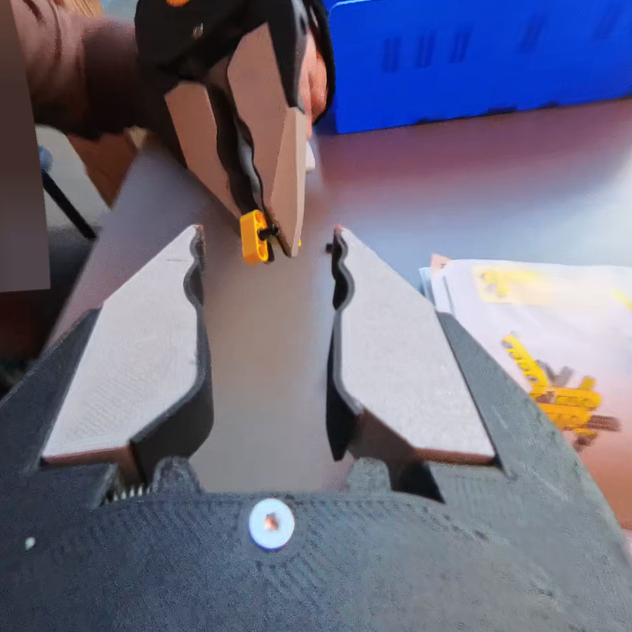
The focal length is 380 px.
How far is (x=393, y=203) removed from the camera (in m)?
0.265

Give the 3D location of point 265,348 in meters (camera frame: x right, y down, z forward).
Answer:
(-0.030, 0.016, 0.213)

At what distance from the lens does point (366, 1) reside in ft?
0.681

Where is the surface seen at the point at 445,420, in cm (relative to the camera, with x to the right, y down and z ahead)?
(2.2, 1.8, 7.4)

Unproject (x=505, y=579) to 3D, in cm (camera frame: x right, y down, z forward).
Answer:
(2.2, 3.0, 5.3)

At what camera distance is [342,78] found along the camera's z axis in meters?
0.254

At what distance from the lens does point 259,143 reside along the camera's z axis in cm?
15.4

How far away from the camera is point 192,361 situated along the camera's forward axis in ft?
0.255

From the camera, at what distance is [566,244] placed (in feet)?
0.792

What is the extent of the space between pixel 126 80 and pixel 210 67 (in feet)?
0.563

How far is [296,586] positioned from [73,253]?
16.26 inches

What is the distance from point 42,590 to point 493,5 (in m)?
0.313

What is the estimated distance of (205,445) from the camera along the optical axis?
0.188m

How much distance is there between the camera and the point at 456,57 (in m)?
0.249

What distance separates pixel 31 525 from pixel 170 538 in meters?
0.021

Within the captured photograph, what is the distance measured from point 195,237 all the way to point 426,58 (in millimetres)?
229

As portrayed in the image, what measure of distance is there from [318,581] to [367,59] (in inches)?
11.21

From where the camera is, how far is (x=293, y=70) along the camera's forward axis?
143 millimetres
